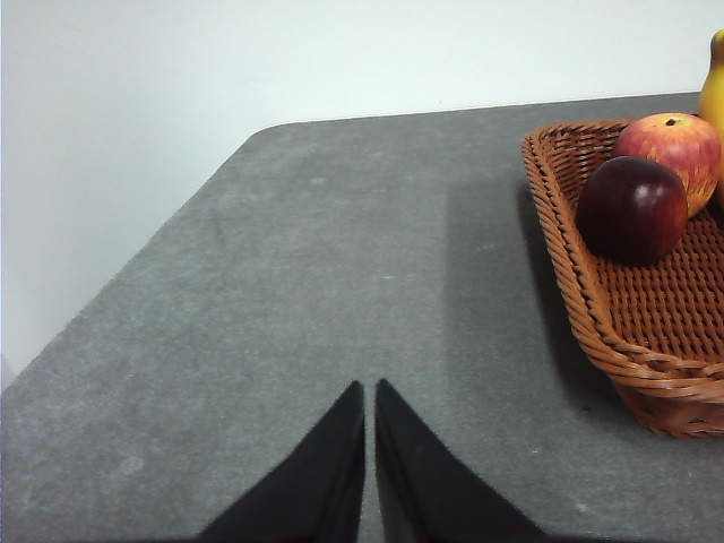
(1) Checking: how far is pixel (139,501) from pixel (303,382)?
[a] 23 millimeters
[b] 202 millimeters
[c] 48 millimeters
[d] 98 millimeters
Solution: d
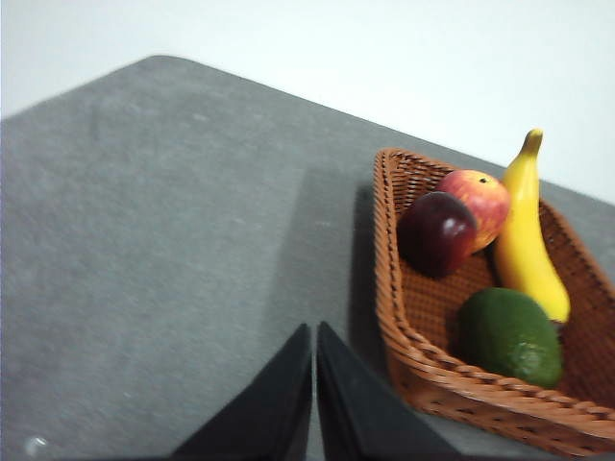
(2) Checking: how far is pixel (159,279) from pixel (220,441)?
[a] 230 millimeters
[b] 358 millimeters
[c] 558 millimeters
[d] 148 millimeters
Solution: a
